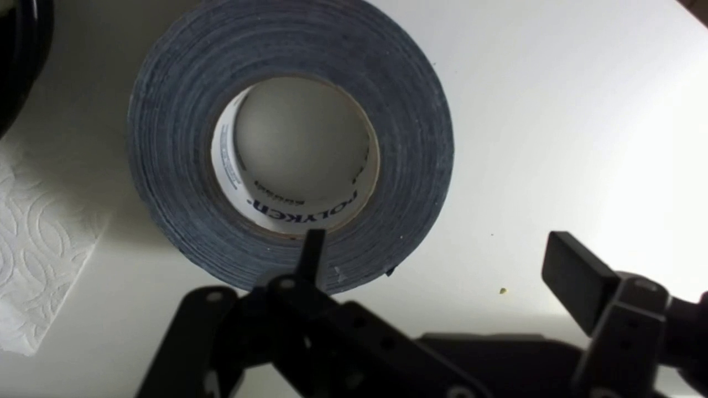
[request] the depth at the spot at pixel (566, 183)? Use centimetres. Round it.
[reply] 25 centimetres or so.
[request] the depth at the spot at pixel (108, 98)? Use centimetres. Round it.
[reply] 23 centimetres or so.
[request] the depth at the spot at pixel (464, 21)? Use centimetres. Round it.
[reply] 22 centimetres or so.
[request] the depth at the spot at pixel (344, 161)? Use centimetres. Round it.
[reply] 24 centimetres or so.
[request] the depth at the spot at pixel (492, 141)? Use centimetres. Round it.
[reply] 24 centimetres or so.
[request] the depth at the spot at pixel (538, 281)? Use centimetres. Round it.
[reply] 28 centimetres or so.
